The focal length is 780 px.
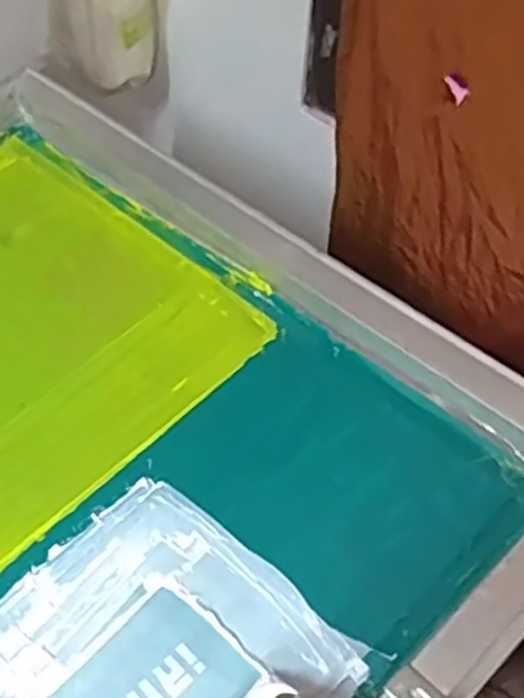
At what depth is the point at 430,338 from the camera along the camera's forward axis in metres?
0.557

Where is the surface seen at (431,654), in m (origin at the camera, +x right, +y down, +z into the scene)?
(0.093, 0.168, 0.423)

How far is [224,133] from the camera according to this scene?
102.8 cm

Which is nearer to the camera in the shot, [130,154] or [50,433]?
[50,433]

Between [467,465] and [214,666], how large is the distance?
0.212 metres

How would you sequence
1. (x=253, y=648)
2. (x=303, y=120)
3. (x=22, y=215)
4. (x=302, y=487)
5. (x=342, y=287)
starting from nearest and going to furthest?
(x=253, y=648) < (x=302, y=487) < (x=342, y=287) < (x=22, y=215) < (x=303, y=120)

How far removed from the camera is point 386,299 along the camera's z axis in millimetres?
581

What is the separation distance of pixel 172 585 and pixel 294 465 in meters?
0.116

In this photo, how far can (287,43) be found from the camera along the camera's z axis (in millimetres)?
856

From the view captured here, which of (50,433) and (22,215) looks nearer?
(50,433)

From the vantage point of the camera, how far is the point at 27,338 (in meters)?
0.601

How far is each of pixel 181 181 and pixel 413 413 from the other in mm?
284

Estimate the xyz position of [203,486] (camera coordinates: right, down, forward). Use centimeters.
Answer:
(-3.9, 9.3, 51.8)

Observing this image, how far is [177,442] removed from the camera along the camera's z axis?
0.540 metres

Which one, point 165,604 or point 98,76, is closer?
point 165,604

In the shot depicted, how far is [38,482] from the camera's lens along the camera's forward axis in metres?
0.518

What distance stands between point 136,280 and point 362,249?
1.011 ft

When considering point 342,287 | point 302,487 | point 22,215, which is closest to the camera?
point 302,487

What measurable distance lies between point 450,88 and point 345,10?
179mm

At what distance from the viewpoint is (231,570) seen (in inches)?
18.83

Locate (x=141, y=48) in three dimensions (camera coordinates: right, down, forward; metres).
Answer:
(-0.148, -0.361, 0.972)

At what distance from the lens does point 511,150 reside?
613 mm

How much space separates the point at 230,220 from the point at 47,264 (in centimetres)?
15.6
